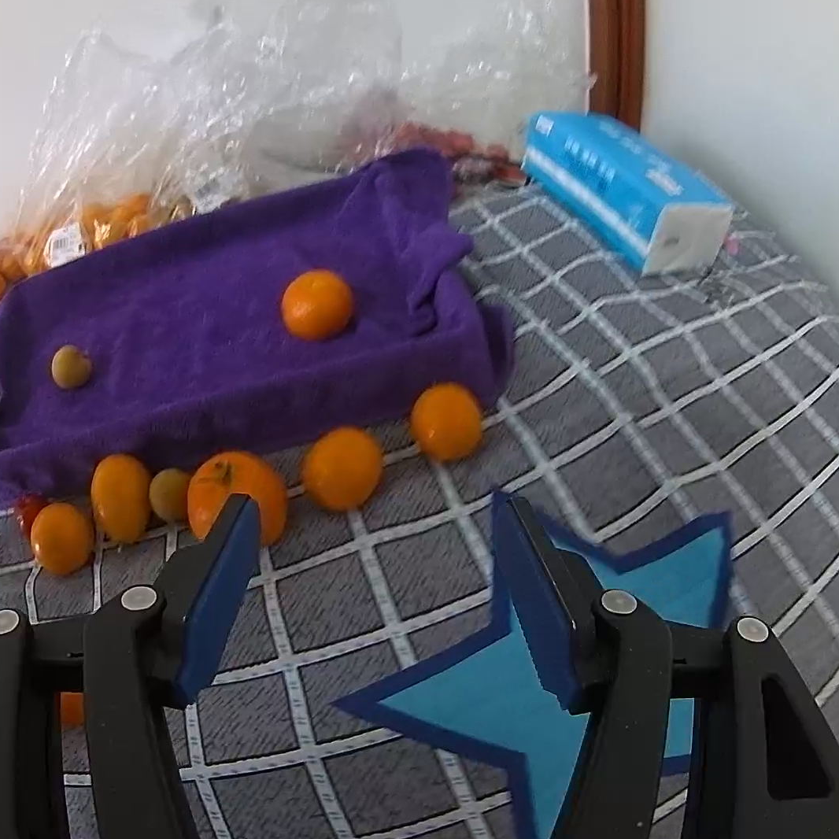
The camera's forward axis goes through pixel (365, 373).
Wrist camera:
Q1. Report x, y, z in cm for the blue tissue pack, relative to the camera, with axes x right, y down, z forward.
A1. (16.6, -10.3, 24.3)

